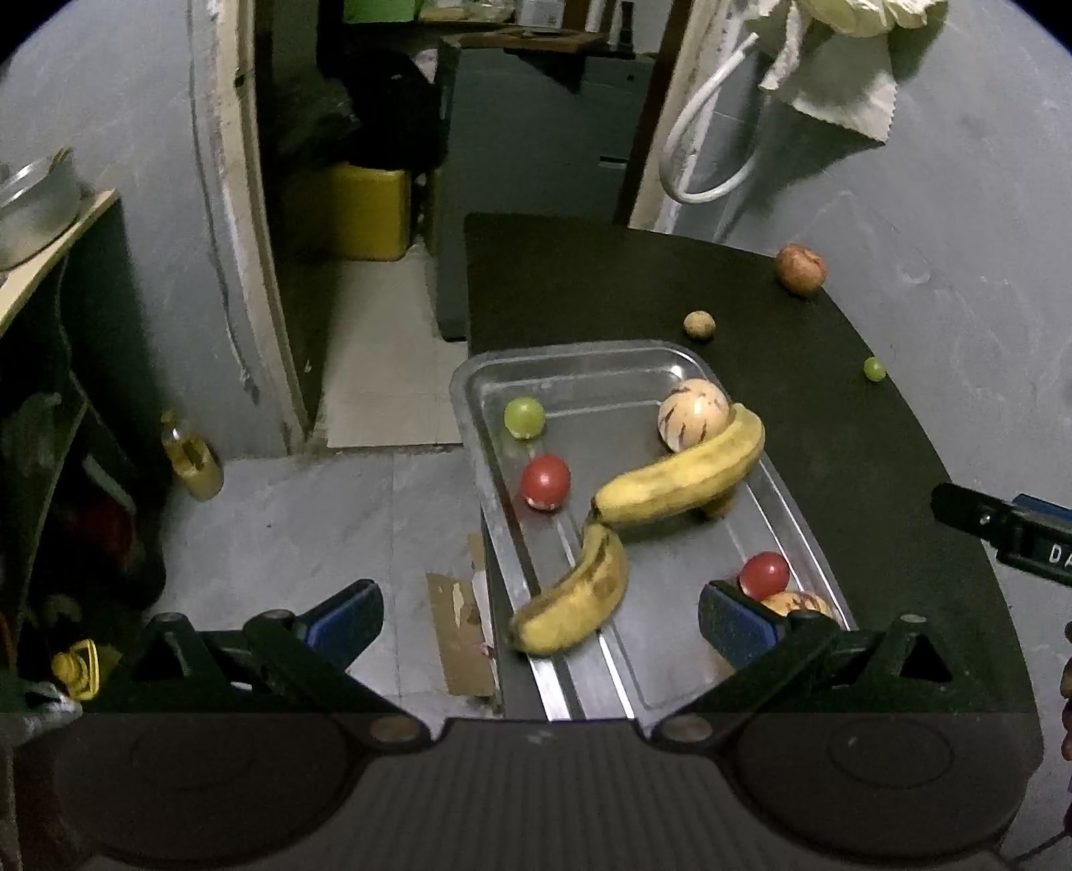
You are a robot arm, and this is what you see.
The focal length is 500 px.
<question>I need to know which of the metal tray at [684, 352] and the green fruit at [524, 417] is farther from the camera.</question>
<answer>The metal tray.</answer>
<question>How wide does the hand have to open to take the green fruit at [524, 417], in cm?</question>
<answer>2.8 centimeters.</answer>
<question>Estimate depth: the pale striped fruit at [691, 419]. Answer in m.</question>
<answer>0.315 meters.</answer>
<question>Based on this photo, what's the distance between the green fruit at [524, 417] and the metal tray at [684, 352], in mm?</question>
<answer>162 millimeters.</answer>
